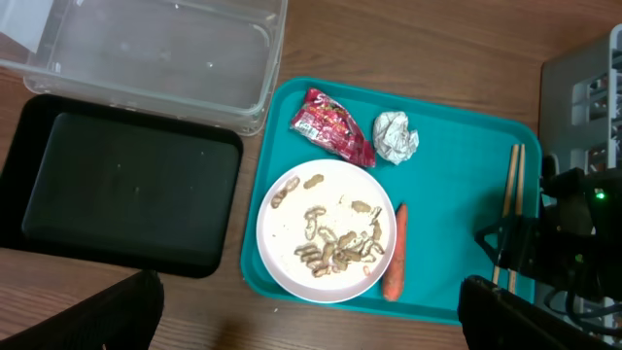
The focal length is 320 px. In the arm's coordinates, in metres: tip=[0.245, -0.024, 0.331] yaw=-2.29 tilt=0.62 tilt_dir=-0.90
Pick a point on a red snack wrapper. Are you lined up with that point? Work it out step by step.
Red snack wrapper: pixel (323, 121)
Spot straight below the gripper: (278, 237)
Error right in the picture ≈ 0.057 m
Error up in the picture ≈ 0.159 m
Picture right, in the arm's axes = (cos(yaw), sin(yaw)) = (cos(-2.29), sin(-2.29)) = (-0.659, -0.752)
Picture up, in the arm's axes = (-sin(yaw), cos(yaw)) = (0.752, -0.659)
Move = error right × picture right + error up × picture up = 0.057 × (-0.659, -0.752) + 0.159 × (0.752, -0.659) = (0.082, -0.148) m
New position = tip + move = (0.245, -0.024) + (0.082, -0.148) = (0.327, -0.172) m
Length of the move = √(0.082² + (-0.148)²) = 0.169 m
Lined up (within 0.02 m)? 0.169 ≥ 0.02, so no
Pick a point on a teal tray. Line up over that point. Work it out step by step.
Teal tray: pixel (448, 183)
Spot straight below the gripper: (278, 237)
Error right in the picture ≈ 0.247 m
Error up in the picture ≈ 0.079 m
Picture right, in the arm's axes = (cos(yaw), sin(yaw)) = (cos(-2.29), sin(-2.29)) = (-0.659, -0.752)
Picture up, in the arm's axes = (-sin(yaw), cos(yaw)) = (0.752, -0.659)
Move = error right × picture right + error up × picture up = 0.247 × (-0.659, -0.752) + 0.079 × (0.752, -0.659) = (-0.103, -0.238) m
New position = tip + move = (0.245, -0.024) + (-0.103, -0.238) = (0.142, -0.262) m
Length of the move = √((-0.103)² + (-0.238)²) = 0.259 m
Lined up to begin with (within 0.02 m)? 0.259 ≥ 0.02, so no
